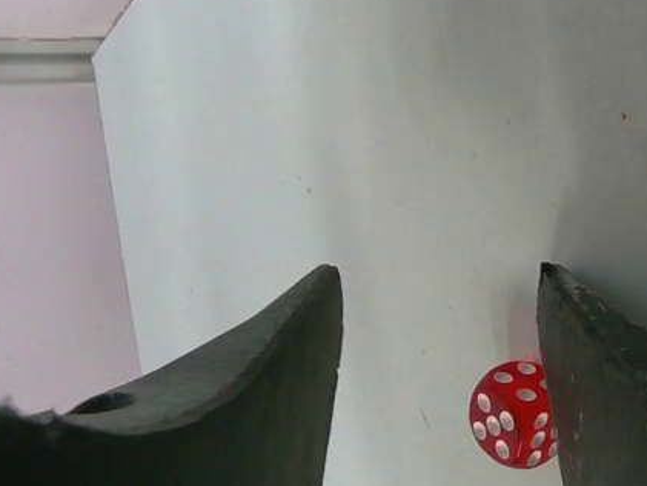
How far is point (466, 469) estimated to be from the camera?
0.612 feet

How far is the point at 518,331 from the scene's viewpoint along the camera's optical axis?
158mm

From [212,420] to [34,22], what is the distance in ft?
1.513

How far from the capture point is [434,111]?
6.86 inches

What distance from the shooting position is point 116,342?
58.9 cm

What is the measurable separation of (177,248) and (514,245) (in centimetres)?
28.3

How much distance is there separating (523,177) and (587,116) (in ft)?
0.078

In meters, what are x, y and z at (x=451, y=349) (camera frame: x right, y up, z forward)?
(0.036, -0.030, 0.185)

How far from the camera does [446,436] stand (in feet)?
0.634

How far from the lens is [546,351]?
126mm

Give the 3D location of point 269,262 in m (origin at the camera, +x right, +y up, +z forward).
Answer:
(-0.021, -0.008, 0.288)

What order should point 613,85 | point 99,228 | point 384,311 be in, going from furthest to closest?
point 99,228 → point 384,311 → point 613,85

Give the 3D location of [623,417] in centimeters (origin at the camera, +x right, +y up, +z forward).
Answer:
(3.5, -2.1, 7.4)

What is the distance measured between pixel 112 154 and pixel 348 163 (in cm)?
33.8

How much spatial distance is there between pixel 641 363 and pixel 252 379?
0.050 meters

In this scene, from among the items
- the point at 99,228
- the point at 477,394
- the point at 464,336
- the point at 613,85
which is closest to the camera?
the point at 613,85

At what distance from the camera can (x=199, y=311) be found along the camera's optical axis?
38.6cm

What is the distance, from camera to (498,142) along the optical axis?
15.4 cm

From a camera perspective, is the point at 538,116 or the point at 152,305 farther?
the point at 152,305

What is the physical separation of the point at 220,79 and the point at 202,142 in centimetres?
4.4

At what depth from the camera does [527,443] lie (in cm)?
14.2

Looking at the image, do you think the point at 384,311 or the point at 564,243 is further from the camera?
the point at 384,311

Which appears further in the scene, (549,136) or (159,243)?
(159,243)
